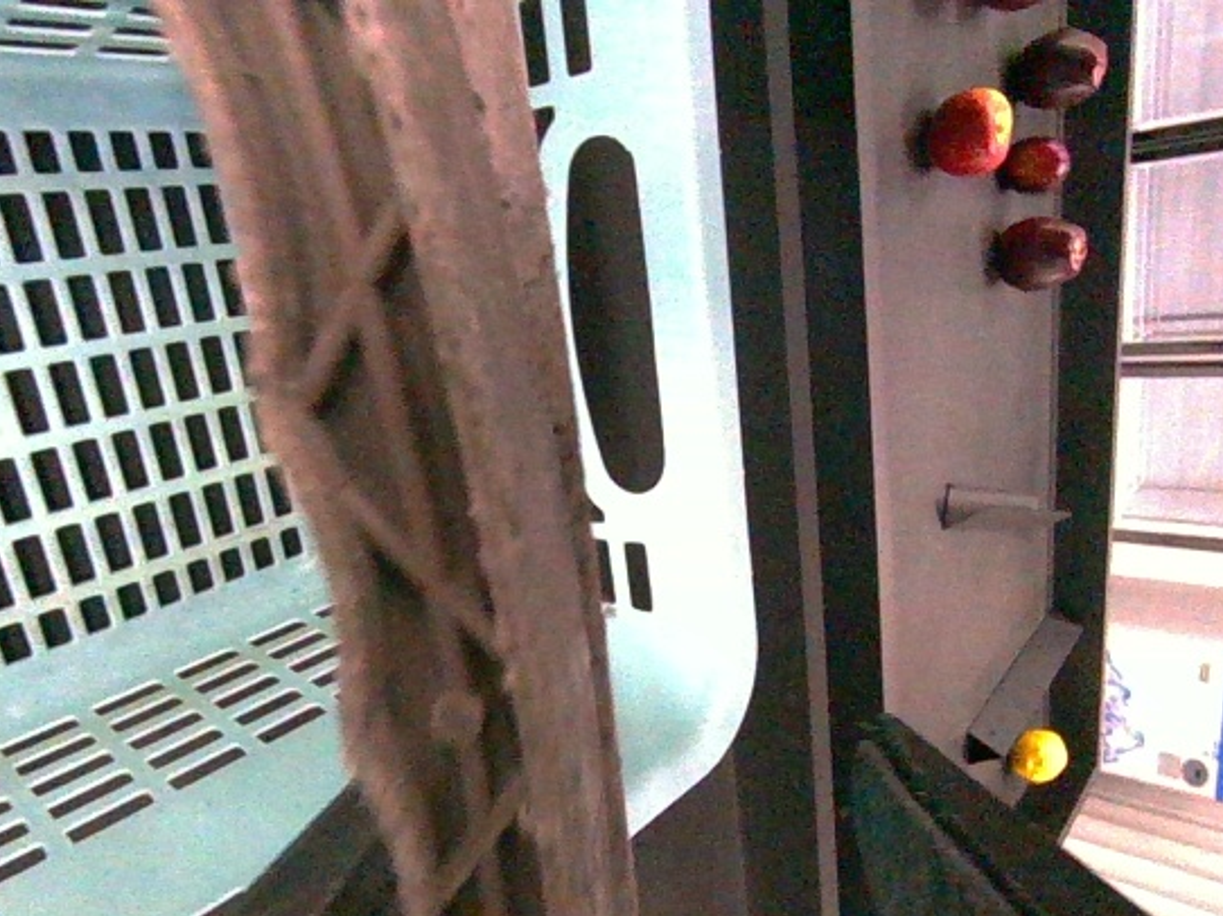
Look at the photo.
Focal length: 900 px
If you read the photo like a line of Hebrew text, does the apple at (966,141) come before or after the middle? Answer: before
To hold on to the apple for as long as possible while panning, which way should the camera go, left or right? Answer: right
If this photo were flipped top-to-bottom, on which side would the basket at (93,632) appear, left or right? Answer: left
